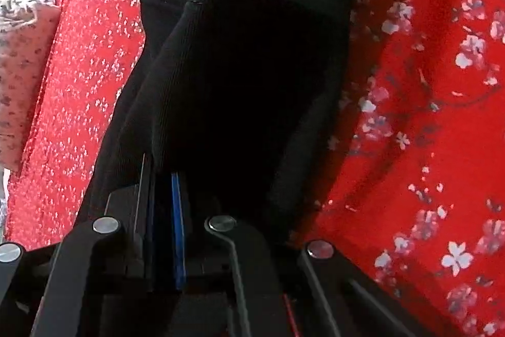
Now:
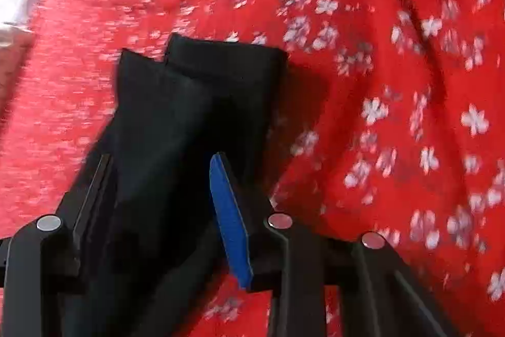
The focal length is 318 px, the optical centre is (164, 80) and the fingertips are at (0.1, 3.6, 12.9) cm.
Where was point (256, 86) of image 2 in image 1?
out of view
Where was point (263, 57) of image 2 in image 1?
out of view
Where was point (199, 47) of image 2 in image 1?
out of view
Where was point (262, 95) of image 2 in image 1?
out of view
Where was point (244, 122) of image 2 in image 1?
out of view
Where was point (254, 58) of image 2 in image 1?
out of view
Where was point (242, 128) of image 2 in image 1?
[318, 7]
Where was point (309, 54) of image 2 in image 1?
out of view
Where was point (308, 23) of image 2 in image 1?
out of view
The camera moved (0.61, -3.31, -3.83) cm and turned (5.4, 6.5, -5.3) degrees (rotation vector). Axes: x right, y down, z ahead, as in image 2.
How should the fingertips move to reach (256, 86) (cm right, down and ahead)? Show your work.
In image 1: out of view, so can't triangulate
Depth ≈ 14.6 cm
Right of the camera = (x - centre x) × depth / focal length = (256 - 164) × 14.6 / 318 = 4.2 cm
Down from the camera = (y - centre y) × depth / focal length = (86 - 80) × 14.6 / 318 = 0.3 cm
Offset = (right, down, depth) - fingertips = (4.2, 0.3, 14.6) - (0.1, 3.6, 12.9) = (4.1, -3.3, 1.7) cm
Between the fingers? no
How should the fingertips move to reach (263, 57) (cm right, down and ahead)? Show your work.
In image 1: out of view, so can't triangulate
Depth ≈ 14.5 cm
Right of the camera ≈ 4.7 cm
Down from the camera ≈ -1.1 cm
Offset = (right, down, depth) - fingertips = (4.7, -1.1, 14.5) - (0.1, 3.6, 12.9) = (4.6, -4.7, 1.6) cm
Between the fingers? no
